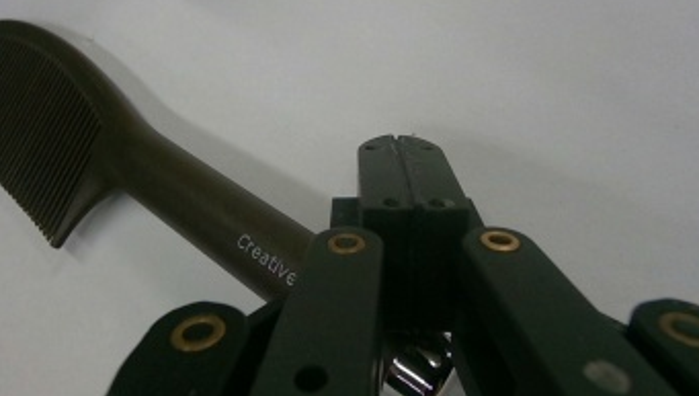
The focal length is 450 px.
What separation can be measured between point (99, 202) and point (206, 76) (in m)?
0.049

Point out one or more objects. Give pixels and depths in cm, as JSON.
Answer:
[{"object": "comb", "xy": [23, 124], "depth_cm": 15.2}]

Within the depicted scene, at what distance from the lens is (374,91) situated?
119mm

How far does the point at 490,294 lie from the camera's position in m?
0.062

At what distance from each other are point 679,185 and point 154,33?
157 millimetres

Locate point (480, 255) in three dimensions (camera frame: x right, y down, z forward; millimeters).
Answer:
(20, 9, 69)

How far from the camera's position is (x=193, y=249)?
0.413ft

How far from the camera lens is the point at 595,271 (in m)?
0.092

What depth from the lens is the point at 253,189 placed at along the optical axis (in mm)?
125

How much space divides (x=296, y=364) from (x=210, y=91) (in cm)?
10.7

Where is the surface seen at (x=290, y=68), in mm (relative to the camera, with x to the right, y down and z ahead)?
(-17, -38, 130)

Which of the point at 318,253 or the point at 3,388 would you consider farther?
the point at 3,388

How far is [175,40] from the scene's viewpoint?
5.76 inches

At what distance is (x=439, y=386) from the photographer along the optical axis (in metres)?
0.079

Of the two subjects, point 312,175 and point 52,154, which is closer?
point 312,175

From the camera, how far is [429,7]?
0.120 meters

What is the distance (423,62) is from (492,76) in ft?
0.061
